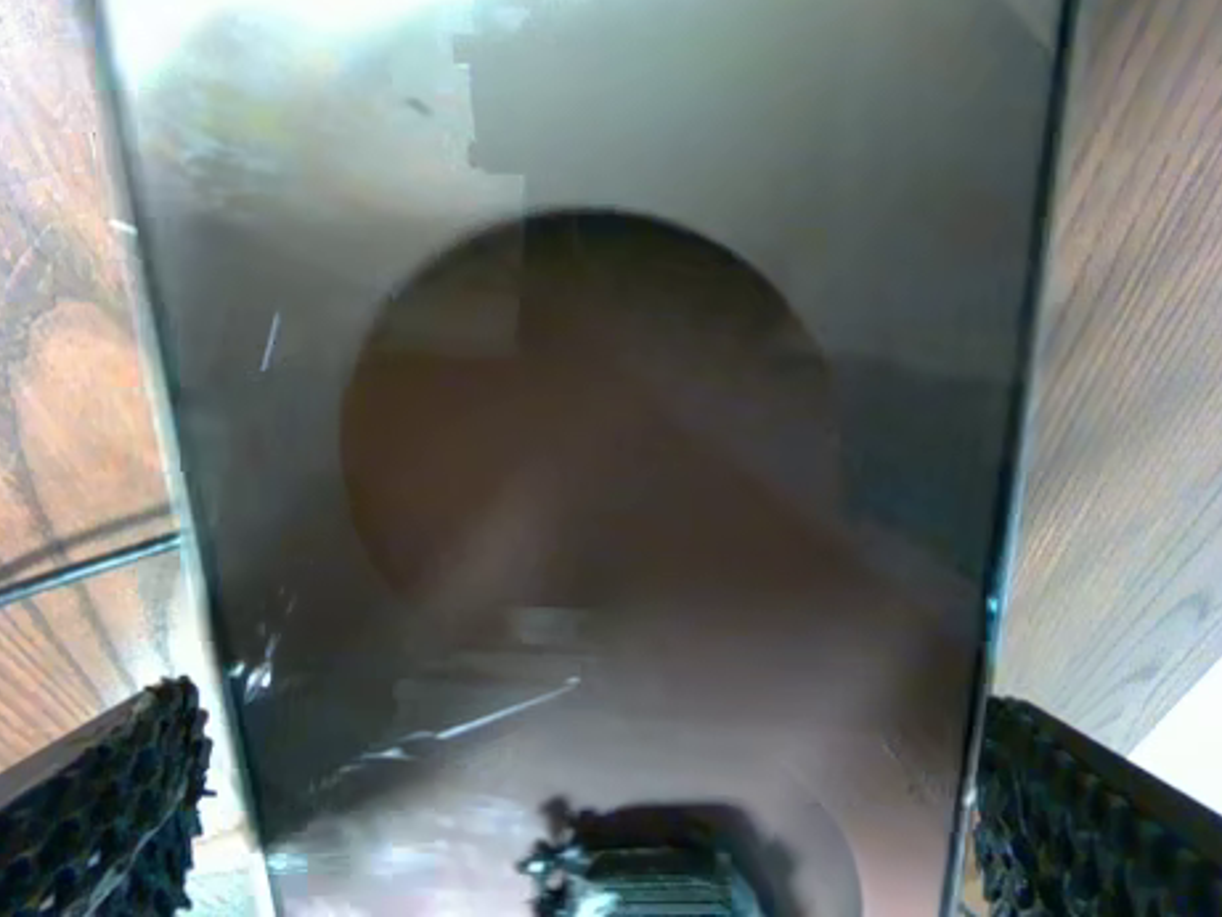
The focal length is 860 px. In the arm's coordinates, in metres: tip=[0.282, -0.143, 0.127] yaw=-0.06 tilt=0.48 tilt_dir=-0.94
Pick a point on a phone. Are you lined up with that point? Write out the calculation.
Phone: at (648, 677)
Going straight down, the gripper lands at: (602, 744)
Gap right in the image ≈ 0.005 m
Gap up in the image ≈ 0.010 m
Image right, in the arm's axes = (cos(yaw), sin(yaw)) = (cos(-0.06), sin(-0.06)) = (0.998, -0.060)
Image up, in the arm's axes = (-sin(yaw), cos(yaw)) = (0.060, 0.998)
Move = gap right × image right + gap up × image up = 0.005 × (0.998, -0.060) + 0.010 × (0.060, 0.998) = (0.006, 0.010) m
New position = tip + move = (0.282, -0.143) + (0.006, 0.010) = (0.288, -0.133) m
Length of the move = √(0.006² + 0.010²) = 0.012 m
Lined up (within 0.02 m)? 0.012 < 0.02, so yes
